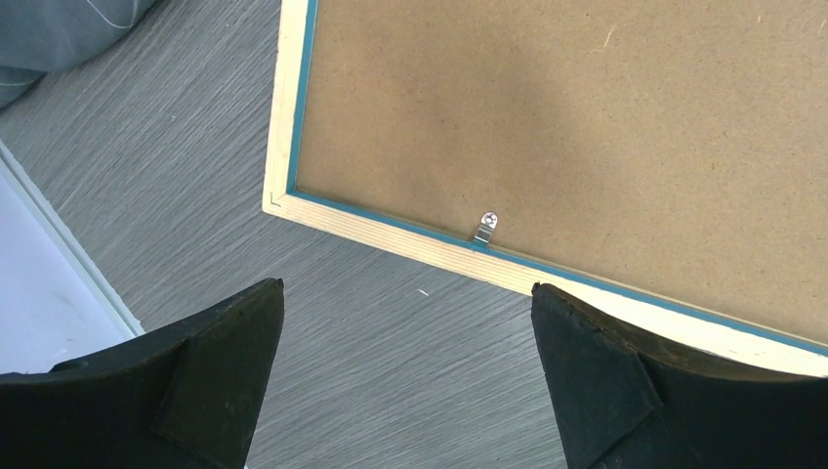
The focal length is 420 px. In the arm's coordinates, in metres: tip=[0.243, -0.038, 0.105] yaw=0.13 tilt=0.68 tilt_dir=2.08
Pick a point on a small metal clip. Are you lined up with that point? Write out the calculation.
Small metal clip: pixel (481, 239)
Where the gripper would land, going straight down: (456, 230)
Offset right in the image ≈ 0.015 m
Offset up in the image ≈ -0.004 m
Image right, in the arm's axes = (cos(yaw), sin(yaw)) = (cos(0.13), sin(0.13)) = (0.992, 0.130)
Image up, in the arm's axes = (-sin(yaw), cos(yaw)) = (-0.130, 0.992)
Move = offset right × image right + offset up × image up = 0.015 × (0.992, 0.130) + (-0.004) × (-0.130, 0.992) = (0.015, -0.002) m
New position = tip + move = (0.243, -0.038) + (0.015, -0.002) = (0.258, -0.040) m
Length of the move = √(0.015² + (-0.002)²) = 0.015 m
Lined up (within 0.02 m)? 0.015 < 0.02, so yes
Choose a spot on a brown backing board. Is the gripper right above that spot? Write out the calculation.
Brown backing board: pixel (616, 121)
Where the gripper would land, going straight down: (456, 230)
Offset right in the image ≈ 0.076 m
Offset up in the image ≈ 0.059 m
Image right, in the arm's axes = (cos(yaw), sin(yaw)) = (cos(0.13), sin(0.13)) = (0.992, 0.130)
Image up, in the arm's axes = (-sin(yaw), cos(yaw)) = (-0.130, 0.992)
Move = offset right × image right + offset up × image up = 0.076 × (0.992, 0.130) + 0.059 × (-0.130, 0.992) = (0.068, 0.068) m
New position = tip + move = (0.243, -0.038) + (0.068, 0.068) = (0.311, 0.030) m
Length of the move = √(0.068² + 0.068²) = 0.096 m
Lined up (within 0.02 m)? 0.096 ≥ 0.02, so no
